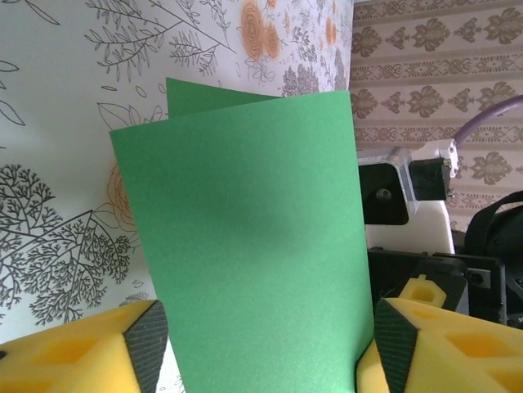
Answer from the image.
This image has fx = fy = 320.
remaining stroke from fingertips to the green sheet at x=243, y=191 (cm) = 2
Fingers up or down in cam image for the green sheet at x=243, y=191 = up
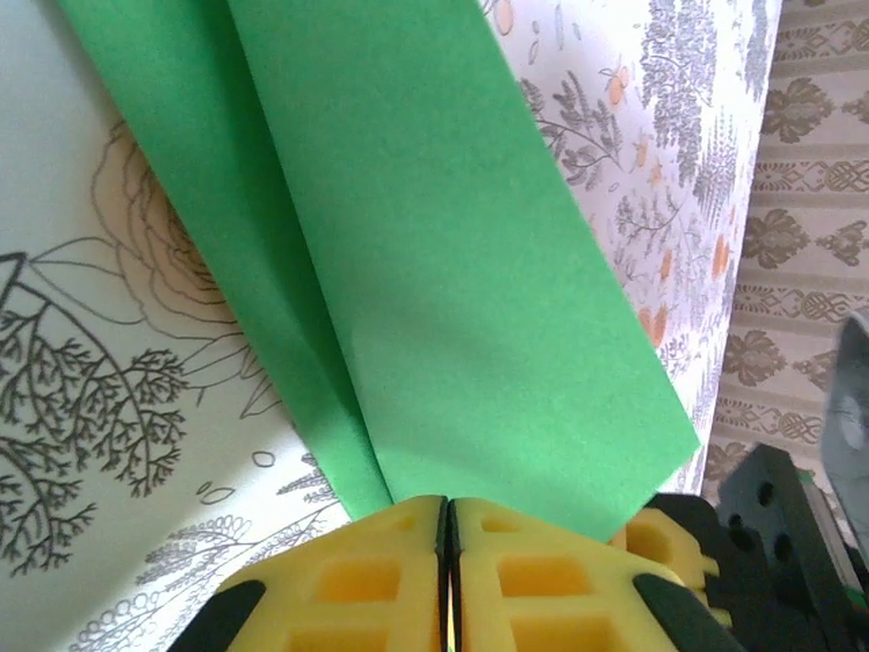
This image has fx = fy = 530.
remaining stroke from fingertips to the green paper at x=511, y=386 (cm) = 1
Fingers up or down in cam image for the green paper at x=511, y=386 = up
